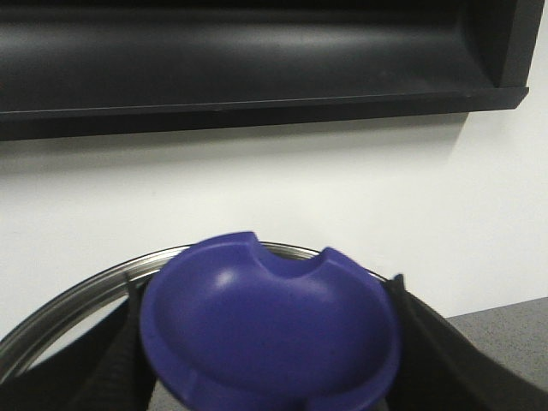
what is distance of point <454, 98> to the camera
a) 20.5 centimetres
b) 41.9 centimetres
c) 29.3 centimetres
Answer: b
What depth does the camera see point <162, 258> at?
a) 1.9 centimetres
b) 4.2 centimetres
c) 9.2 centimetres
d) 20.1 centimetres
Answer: d
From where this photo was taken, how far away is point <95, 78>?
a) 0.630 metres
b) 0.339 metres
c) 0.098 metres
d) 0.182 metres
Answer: b
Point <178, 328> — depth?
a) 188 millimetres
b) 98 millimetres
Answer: b
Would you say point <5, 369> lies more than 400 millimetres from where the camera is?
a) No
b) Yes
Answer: a
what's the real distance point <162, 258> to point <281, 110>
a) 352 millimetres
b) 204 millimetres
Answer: b
